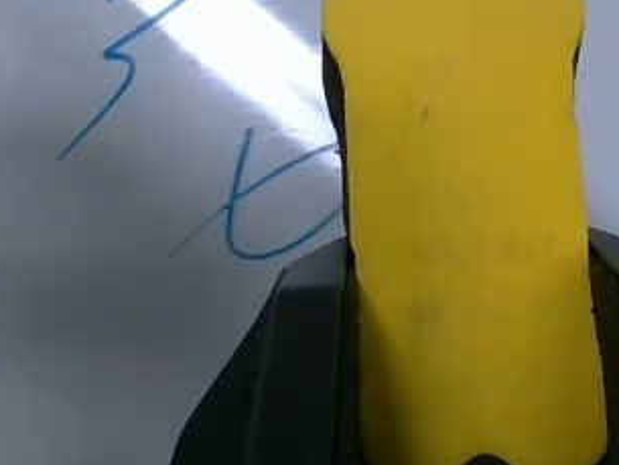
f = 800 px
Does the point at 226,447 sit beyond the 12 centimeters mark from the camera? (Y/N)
N.

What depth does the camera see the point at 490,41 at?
9.7 centimeters.

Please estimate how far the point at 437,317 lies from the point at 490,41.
3.6 centimeters.

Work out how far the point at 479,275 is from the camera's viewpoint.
8.5 centimeters.

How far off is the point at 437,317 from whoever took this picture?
8.4 centimeters.

